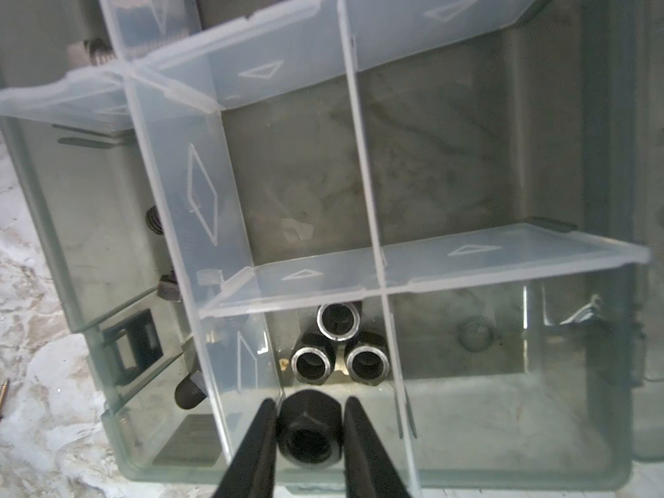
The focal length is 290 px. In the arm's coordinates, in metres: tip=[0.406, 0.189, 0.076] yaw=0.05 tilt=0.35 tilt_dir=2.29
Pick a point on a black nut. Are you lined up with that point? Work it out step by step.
Black nut: at (309, 419)
Going straight down, the gripper lands at: (307, 414)
Gap right in the image: about 0.002 m
Gap up in the image: about 0.004 m
Image right, in the arm's axes = (cos(yaw), sin(yaw)) = (cos(0.05), sin(0.05)) = (0.999, 0.050)
Image up, in the arm's axes = (-sin(yaw), cos(yaw)) = (-0.050, 0.999)
Move = gap right * image right + gap up * image up = 0.002 * (0.999, 0.050) + 0.004 * (-0.050, 0.999) = (0.002, 0.004) m
Goal = tip + move = (0.406, 0.189) + (0.002, 0.004) = (0.408, 0.193) m
Distance to move = sqrt(0.002^2 + 0.004^2) = 0.004 m
Lined up (within 0.02 m)? 0.004 < 0.02, so yes
